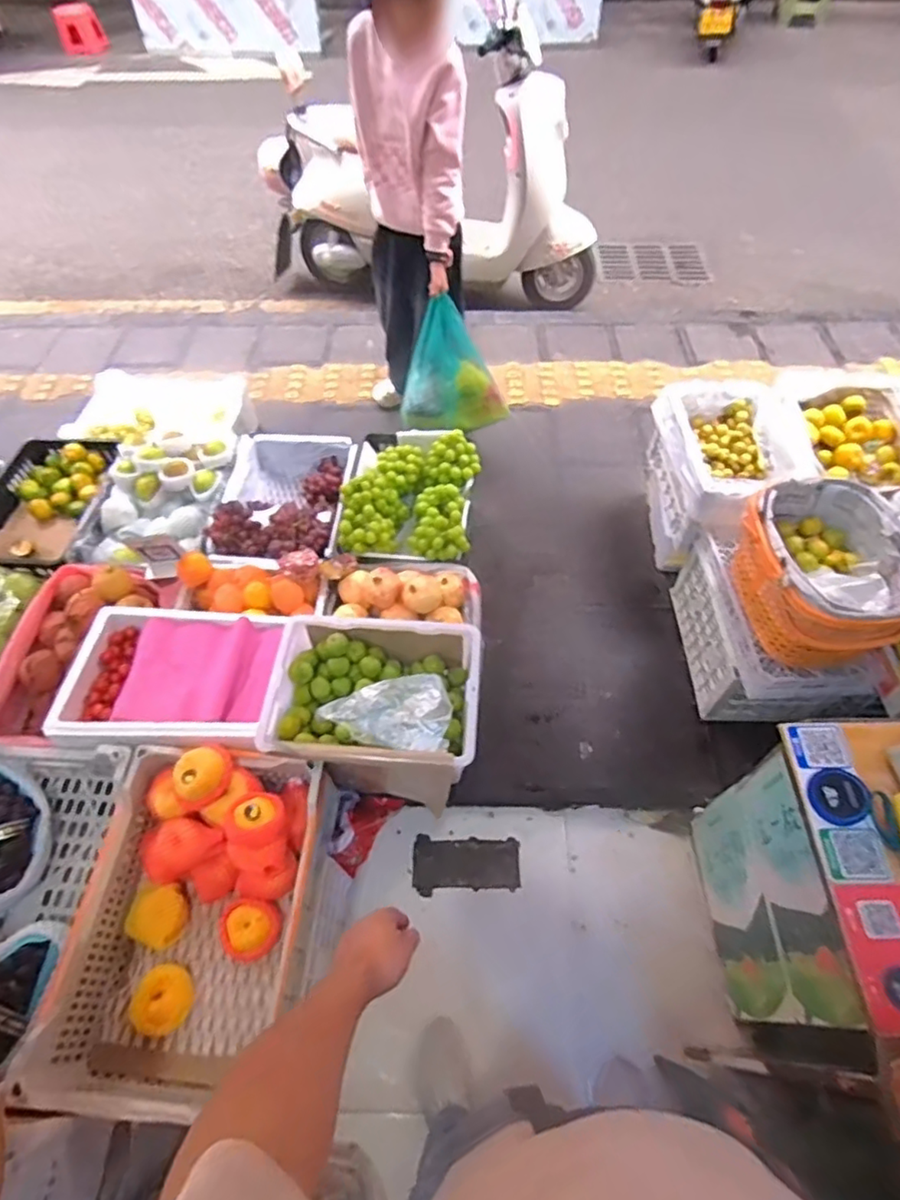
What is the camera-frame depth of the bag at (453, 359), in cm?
185.4
